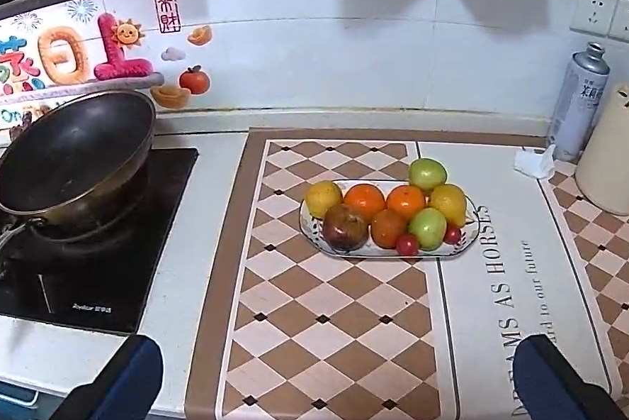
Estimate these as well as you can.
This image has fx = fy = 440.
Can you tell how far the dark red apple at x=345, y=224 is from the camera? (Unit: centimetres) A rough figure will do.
59 centimetres
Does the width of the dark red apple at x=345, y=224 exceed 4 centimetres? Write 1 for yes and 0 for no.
1
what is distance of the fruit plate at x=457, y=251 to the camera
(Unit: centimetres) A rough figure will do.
60 centimetres
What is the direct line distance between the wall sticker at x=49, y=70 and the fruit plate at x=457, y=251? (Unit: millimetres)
858 millimetres
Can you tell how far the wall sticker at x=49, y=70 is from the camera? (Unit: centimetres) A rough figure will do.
73 centimetres
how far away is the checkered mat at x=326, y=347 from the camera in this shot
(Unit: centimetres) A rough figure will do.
53 centimetres
